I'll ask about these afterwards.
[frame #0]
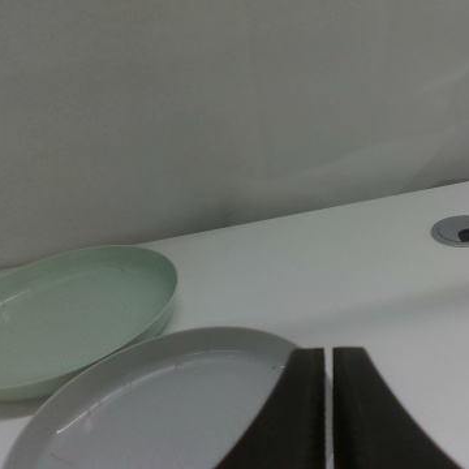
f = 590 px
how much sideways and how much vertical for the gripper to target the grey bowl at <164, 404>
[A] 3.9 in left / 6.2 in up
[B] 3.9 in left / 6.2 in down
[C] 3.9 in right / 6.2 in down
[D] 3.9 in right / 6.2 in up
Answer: B
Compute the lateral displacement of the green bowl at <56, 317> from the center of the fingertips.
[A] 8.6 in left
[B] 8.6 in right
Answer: A
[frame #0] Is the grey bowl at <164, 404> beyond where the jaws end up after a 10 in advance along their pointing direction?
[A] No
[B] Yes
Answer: A
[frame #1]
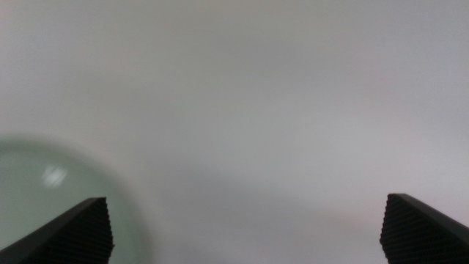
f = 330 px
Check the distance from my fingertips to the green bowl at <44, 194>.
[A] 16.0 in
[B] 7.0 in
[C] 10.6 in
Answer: B
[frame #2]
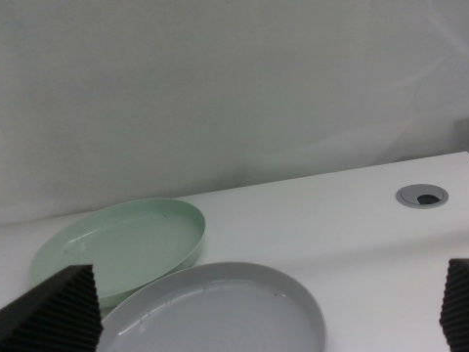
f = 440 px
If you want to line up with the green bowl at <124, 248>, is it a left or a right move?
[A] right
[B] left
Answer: B
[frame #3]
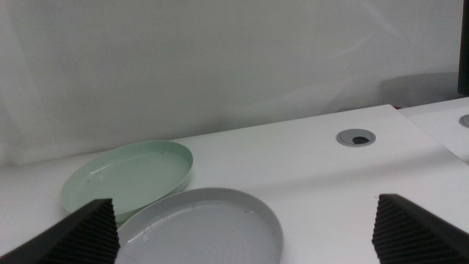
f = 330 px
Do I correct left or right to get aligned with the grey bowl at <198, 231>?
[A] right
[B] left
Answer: B
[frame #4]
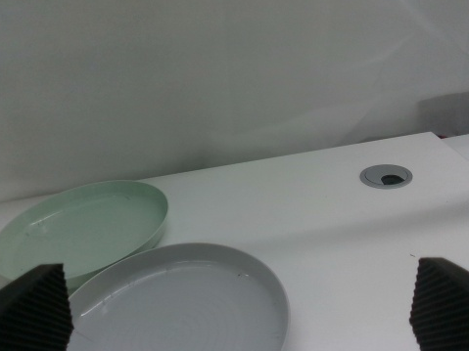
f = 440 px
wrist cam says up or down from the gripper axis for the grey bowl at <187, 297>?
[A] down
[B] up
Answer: A
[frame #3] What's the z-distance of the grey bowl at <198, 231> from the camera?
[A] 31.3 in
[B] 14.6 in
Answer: B
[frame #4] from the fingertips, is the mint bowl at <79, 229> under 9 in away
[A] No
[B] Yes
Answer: A
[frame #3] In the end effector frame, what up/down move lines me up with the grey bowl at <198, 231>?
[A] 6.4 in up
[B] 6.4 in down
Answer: B
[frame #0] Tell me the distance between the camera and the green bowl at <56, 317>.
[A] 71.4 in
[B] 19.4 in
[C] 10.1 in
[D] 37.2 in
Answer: B
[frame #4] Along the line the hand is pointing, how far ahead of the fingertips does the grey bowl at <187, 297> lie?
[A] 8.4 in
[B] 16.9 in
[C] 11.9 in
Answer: A
